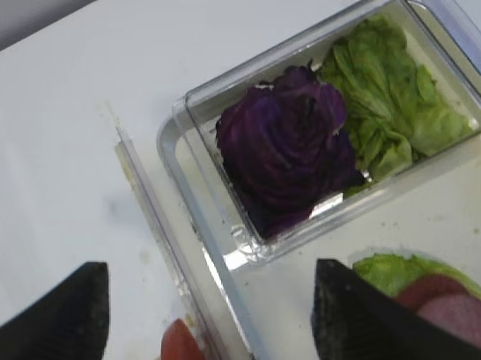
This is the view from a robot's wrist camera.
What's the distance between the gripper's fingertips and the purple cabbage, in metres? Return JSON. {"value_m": 0.223}
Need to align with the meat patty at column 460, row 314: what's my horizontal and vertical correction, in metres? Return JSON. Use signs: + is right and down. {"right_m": 0.162, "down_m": 0.106}
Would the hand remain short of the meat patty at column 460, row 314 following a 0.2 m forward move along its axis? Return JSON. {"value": false}
